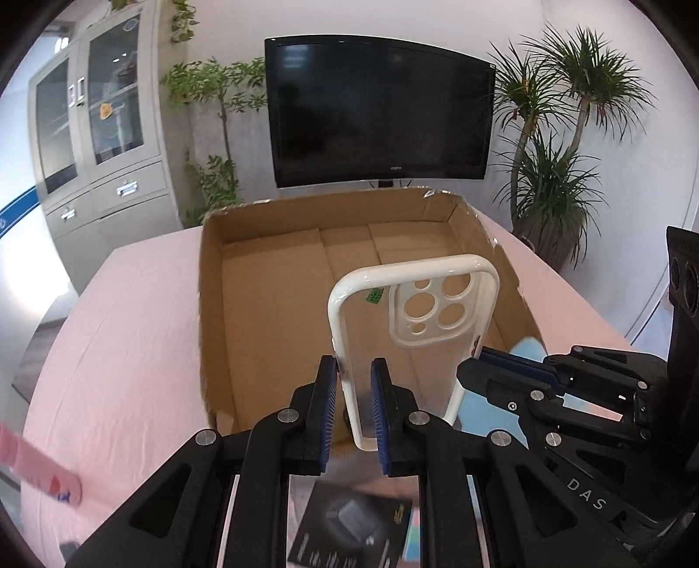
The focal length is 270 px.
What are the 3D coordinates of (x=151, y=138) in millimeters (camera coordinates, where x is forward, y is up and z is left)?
(634, 549, 689)

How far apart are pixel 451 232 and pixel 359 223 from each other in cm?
17.1

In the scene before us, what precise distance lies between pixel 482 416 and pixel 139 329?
0.574 meters

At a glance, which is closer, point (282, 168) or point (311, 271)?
point (311, 271)

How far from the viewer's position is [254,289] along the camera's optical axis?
369 millimetres

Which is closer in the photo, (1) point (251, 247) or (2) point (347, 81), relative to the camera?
(1) point (251, 247)

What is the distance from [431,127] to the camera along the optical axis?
1.031 metres

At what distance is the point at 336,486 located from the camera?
22.2 centimetres

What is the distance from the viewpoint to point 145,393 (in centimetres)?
31.8

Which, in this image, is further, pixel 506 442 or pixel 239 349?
pixel 239 349

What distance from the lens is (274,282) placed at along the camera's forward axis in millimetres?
376

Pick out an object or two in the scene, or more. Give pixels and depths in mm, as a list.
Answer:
- counter [122,332]: 404 mm
- phone case [415,332]: 145 mm
- box [271,306]: 360 mm

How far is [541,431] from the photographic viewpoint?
0.083 m

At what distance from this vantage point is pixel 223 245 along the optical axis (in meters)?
0.401

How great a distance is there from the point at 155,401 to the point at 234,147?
1.100 metres

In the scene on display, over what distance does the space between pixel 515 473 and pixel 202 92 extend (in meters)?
1.289

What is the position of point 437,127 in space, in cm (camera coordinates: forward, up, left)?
(103.7, 78.5, -41.6)

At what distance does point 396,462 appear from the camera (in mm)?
61
